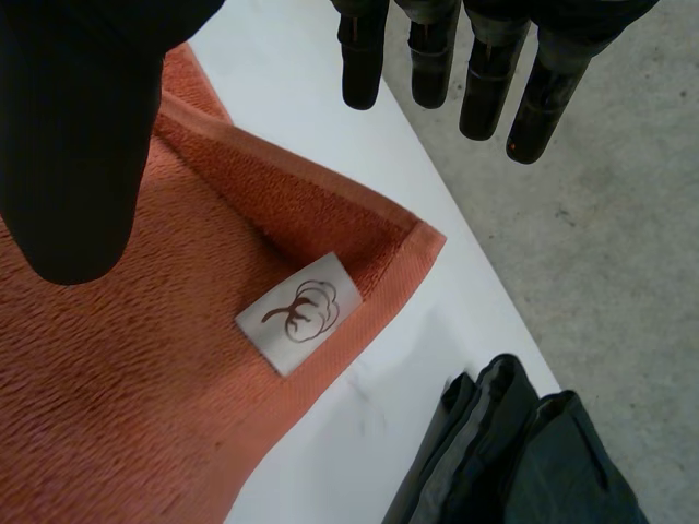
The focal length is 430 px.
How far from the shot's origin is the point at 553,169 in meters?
0.515

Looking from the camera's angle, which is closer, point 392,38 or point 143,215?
point 143,215

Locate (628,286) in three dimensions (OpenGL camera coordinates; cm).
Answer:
(33.5, -3.3, -50.5)

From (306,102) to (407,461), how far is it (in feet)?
0.906

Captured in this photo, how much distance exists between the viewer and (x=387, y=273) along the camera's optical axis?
17.6 centimetres

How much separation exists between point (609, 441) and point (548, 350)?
13.9 centimetres

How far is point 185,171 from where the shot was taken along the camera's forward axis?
8.24 inches

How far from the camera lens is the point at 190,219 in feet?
0.646

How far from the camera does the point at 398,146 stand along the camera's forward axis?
1.615 feet

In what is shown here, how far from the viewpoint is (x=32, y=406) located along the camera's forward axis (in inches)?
4.81

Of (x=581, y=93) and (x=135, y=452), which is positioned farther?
(x=581, y=93)

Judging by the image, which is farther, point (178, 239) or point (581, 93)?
point (581, 93)

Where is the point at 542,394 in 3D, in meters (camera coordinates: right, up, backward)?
(0.226, -0.157, -0.492)

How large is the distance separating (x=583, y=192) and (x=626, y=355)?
0.680 ft

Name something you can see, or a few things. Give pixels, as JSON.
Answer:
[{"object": "white label", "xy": [298, 312]}]

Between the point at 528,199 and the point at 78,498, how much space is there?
535mm

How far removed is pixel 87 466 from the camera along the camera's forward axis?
0.402 ft

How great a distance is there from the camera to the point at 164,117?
0.669 ft
